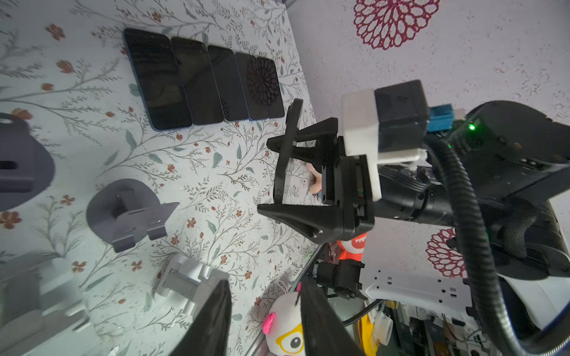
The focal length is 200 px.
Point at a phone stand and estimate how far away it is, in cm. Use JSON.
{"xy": [127, 214], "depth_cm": 19.1}
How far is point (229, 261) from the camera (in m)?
0.393
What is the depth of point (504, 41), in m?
0.453
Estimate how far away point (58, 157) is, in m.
0.238
